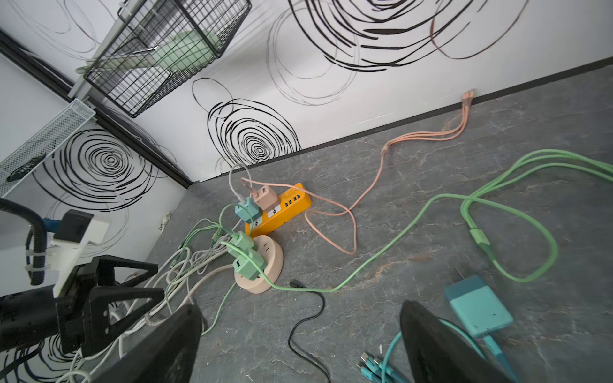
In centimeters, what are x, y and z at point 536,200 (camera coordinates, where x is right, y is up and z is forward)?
(29.5, -1.3, 26.5)

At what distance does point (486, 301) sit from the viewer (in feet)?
0.722

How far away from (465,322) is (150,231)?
0.935 metres

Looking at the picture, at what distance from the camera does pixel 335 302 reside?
0.323 m

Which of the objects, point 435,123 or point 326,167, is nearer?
point 435,123

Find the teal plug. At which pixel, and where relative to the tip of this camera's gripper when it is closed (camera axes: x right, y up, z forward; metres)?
(477, 310), offset (0.185, -0.066, 0.125)

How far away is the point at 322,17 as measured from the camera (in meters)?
0.389

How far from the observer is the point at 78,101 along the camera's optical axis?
60.3 cm

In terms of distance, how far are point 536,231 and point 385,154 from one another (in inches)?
9.22

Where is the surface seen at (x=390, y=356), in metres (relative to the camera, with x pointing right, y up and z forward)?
(0.109, -0.187, 0.255)

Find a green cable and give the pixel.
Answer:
[395,241]

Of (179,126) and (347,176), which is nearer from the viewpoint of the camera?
(347,176)

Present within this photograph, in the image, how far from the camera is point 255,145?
0.687 meters

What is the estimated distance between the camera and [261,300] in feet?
1.294

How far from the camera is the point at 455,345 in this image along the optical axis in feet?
0.216

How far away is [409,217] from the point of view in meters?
0.337

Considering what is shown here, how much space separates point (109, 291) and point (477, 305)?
0.412 m

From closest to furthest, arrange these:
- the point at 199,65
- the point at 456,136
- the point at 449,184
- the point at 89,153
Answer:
the point at 199,65
the point at 449,184
the point at 456,136
the point at 89,153

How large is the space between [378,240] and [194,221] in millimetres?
581
